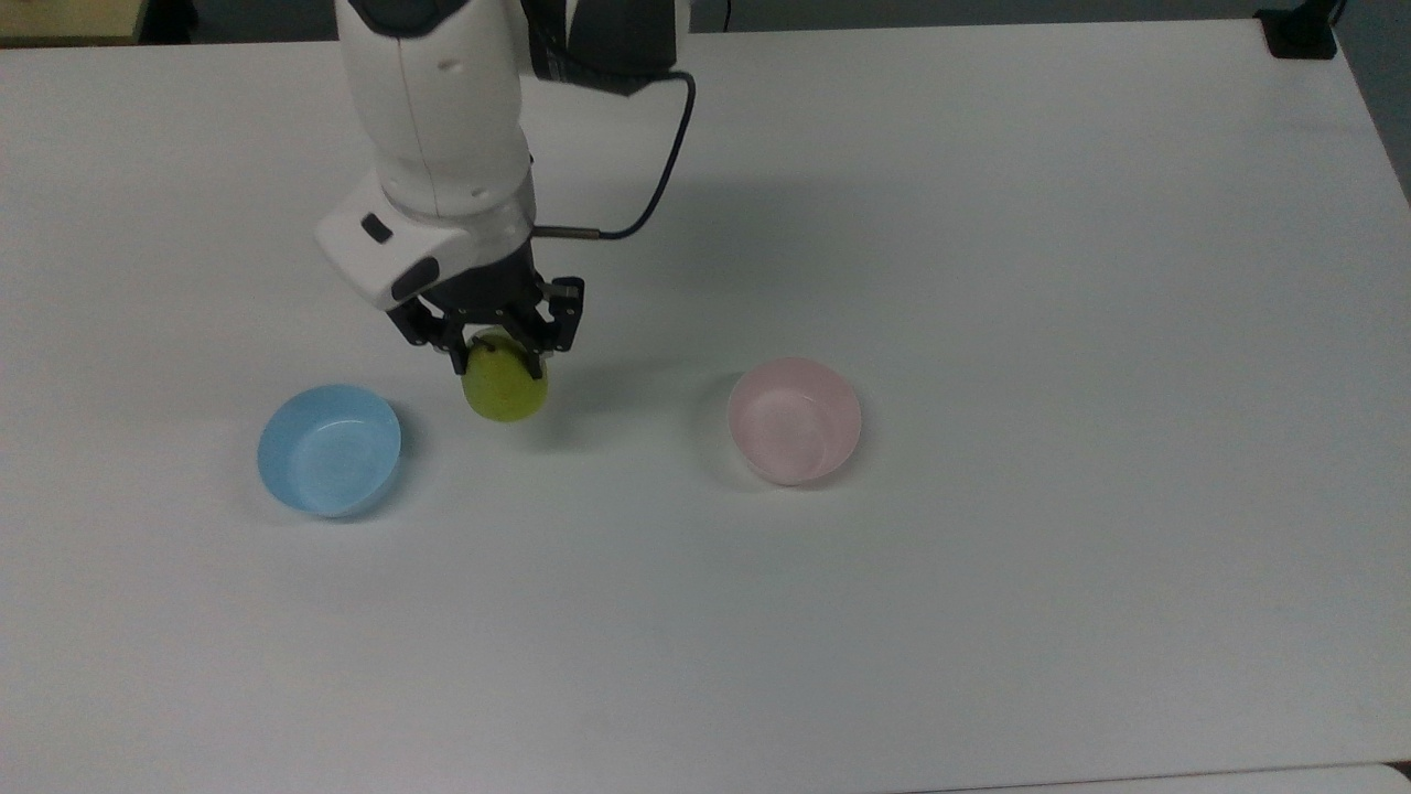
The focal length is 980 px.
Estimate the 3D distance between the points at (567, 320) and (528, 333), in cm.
3.3
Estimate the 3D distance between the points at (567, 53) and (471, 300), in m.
0.17
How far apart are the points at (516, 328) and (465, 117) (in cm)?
22.0
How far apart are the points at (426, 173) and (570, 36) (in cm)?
11.1
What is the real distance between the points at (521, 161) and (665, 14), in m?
0.12
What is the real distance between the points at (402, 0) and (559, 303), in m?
0.27
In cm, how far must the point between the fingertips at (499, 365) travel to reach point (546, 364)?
4.1
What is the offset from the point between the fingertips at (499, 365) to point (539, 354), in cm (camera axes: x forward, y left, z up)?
-2.7, -3.6, 0.8
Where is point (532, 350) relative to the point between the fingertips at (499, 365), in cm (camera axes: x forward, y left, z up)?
-4.2, -3.3, 1.0
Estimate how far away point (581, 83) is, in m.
0.58
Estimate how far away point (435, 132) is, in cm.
50.3
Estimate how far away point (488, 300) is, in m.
0.64
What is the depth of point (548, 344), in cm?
73.5
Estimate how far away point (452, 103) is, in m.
0.49
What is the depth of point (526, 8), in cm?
53.9
